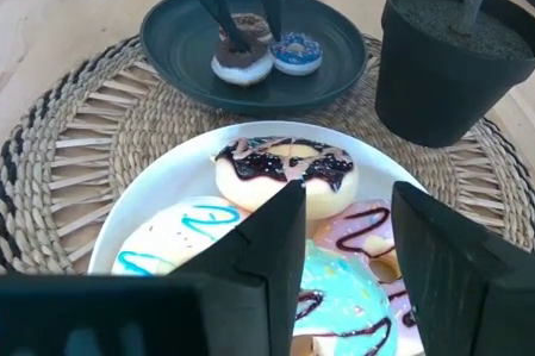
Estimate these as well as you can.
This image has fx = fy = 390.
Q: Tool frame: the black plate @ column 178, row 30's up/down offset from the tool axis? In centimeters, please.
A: up 2.6 cm
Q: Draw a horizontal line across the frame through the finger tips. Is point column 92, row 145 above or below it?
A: above
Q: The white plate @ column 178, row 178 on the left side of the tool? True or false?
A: true
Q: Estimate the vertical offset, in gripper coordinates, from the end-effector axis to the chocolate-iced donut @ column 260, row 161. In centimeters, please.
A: down 2.3 cm
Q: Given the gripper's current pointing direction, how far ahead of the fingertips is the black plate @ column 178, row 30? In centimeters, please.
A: 26.1 cm
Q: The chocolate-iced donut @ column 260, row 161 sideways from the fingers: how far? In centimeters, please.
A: left 3.8 cm
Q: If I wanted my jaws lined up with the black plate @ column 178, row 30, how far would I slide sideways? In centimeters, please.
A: left 13.2 cm
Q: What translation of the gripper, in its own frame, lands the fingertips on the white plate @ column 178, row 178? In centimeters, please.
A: left 9.4 cm, down 5.0 cm and forward 11.9 cm
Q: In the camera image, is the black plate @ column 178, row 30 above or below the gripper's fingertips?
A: above
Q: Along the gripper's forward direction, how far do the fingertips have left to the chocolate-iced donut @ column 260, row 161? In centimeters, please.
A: 8.4 cm
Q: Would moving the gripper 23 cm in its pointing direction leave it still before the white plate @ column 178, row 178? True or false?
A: false
